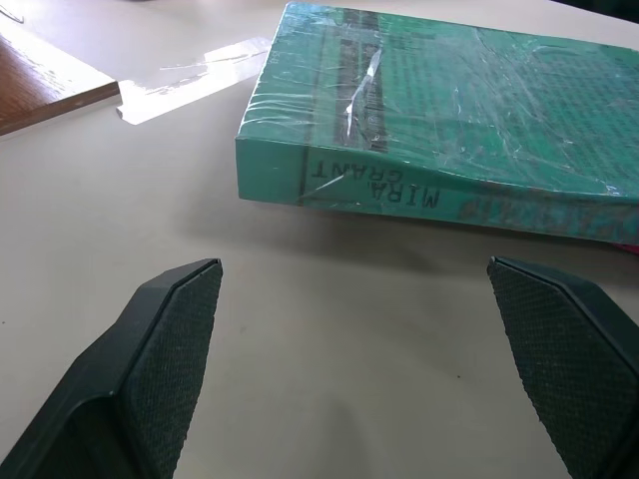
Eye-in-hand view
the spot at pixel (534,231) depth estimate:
0.151 m
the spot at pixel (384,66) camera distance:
0.193 m
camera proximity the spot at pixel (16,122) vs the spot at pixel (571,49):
the spot at pixel (16,122)
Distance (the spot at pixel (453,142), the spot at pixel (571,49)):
0.159 m
